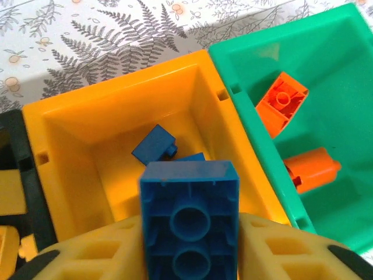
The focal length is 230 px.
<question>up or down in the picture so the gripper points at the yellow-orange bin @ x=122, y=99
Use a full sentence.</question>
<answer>In the gripper's camera frame, the direction toward the yellow-orange bin @ x=122, y=99 is up.</answer>
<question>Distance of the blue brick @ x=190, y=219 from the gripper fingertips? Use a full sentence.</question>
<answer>The separation between the fingertips and the blue brick @ x=190, y=219 measures 1.5 cm.</answer>
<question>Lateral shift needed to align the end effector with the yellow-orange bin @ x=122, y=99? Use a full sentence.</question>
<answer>Seen from the wrist camera, the yellow-orange bin @ x=122, y=99 is offset from the fingertips by 4.6 cm to the left.</answer>
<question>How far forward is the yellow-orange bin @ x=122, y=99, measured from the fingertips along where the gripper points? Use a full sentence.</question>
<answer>The forward distance from the fingertips along the tool axis to the yellow-orange bin @ x=122, y=99 is 7.6 cm.</answer>
